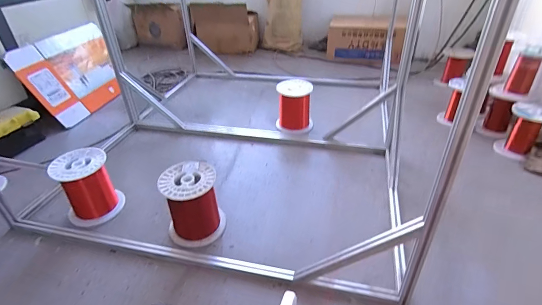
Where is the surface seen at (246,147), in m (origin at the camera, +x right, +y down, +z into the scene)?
(-0.127, -0.028, 1.657)

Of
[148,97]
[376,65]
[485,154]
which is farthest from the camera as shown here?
[376,65]

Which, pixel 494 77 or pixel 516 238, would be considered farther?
pixel 494 77

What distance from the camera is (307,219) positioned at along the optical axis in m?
1.23

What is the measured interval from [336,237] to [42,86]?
1.75m

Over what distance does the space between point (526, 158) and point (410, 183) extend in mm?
521

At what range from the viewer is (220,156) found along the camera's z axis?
5.257 ft

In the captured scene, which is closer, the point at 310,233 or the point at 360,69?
the point at 310,233

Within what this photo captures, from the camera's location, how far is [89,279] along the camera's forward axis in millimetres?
1039

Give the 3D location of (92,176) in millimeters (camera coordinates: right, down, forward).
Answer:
(-656, 86, 1176)

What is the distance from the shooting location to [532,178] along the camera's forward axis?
1.37 meters

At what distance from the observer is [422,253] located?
2.677 ft

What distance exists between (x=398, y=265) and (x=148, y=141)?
135.4cm

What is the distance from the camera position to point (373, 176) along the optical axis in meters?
1.42

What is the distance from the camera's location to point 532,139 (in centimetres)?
144.2

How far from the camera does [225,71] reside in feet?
7.75

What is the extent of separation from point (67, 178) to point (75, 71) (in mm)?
1113

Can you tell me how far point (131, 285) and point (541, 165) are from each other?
5.545ft

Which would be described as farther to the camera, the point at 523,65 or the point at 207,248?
the point at 523,65

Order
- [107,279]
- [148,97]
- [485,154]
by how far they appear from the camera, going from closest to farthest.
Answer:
[107,279]
[485,154]
[148,97]

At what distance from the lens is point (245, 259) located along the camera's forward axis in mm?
1102

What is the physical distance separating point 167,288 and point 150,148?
87.4 centimetres

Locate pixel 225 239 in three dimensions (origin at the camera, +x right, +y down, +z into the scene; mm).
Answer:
(-163, 314, 1160)
